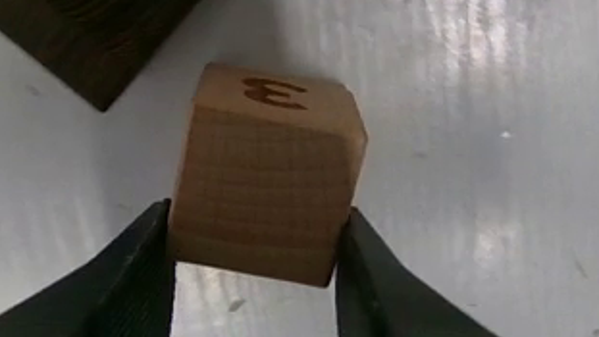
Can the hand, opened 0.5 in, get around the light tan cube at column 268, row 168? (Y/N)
N
